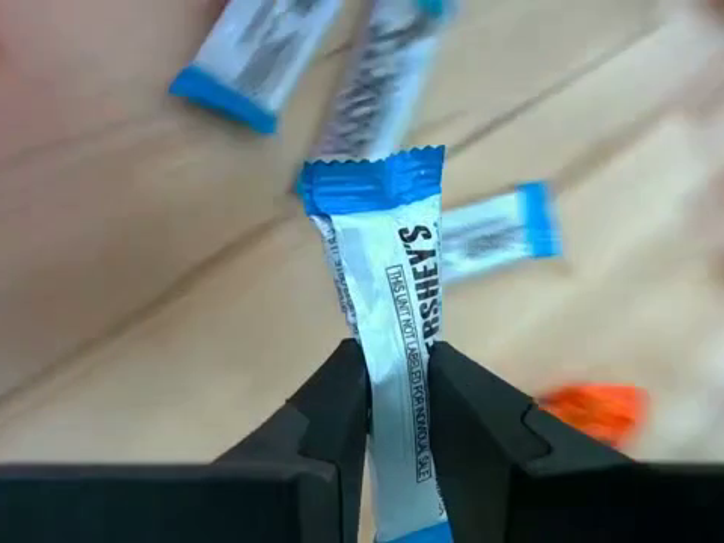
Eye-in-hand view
Question: The blue-and-white candy bar at 383,242 and the spot at 421,97: which one is nearer to the camera?
(A) the spot at 421,97
(B) the blue-and-white candy bar at 383,242
Answer: B

Question: Find the distance between the spot at 453,189 and the camera.
(A) 20.5 cm
(B) 11.0 cm
Answer: A

Question: Estimate depth: the spot at 414,343.
(A) 4.4 cm
(B) 6.6 cm
(C) 2.9 cm
(D) 9.9 cm
Answer: D

Question: Distance between the blue-and-white candy bar at 383,242 and the spot at 453,189 please
(A) 5.7 cm
(B) 2.8 cm
(C) 11.6 cm
Answer: C

